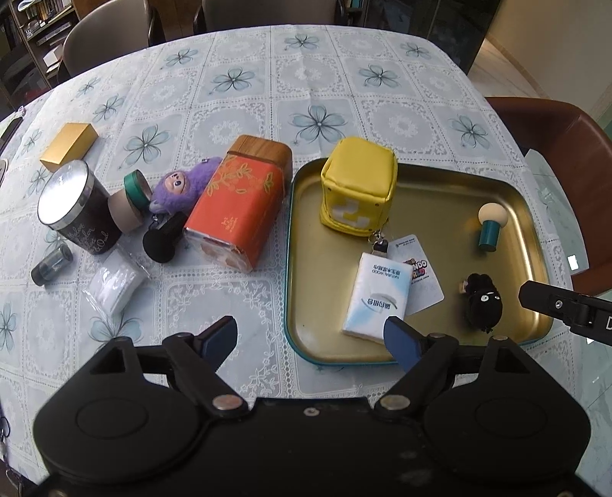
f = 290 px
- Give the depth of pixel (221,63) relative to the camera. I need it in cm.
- 42.3 cm.
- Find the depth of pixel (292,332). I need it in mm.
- Roughly 254 mm from the viewpoint.
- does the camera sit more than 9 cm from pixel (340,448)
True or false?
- False.
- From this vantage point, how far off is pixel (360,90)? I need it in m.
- Around 0.399 m.
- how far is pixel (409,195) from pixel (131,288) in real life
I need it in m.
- 0.326 m or so.
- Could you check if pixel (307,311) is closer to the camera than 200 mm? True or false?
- False.
